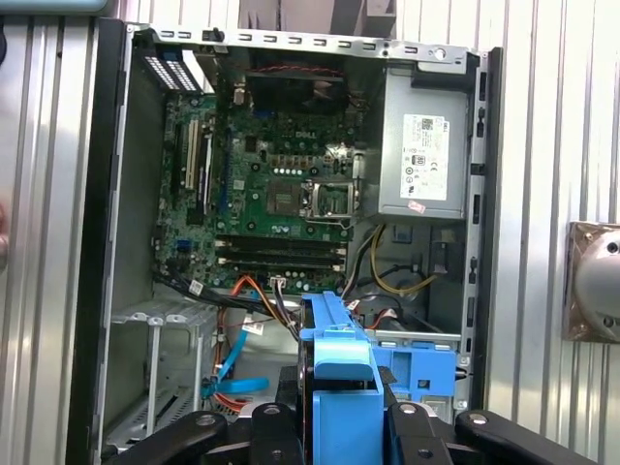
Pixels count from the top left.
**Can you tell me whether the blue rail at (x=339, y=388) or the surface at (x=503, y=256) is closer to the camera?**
The blue rail at (x=339, y=388) is the nearer one.

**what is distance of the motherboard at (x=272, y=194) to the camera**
Maybe 48.7cm.

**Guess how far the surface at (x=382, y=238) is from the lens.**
Roughly 49.5cm from the viewpoint.

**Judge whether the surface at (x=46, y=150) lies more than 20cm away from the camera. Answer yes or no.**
Yes.

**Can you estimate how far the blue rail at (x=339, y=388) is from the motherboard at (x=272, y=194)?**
The distance is about 38.3cm.

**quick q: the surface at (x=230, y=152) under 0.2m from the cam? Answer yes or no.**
No.

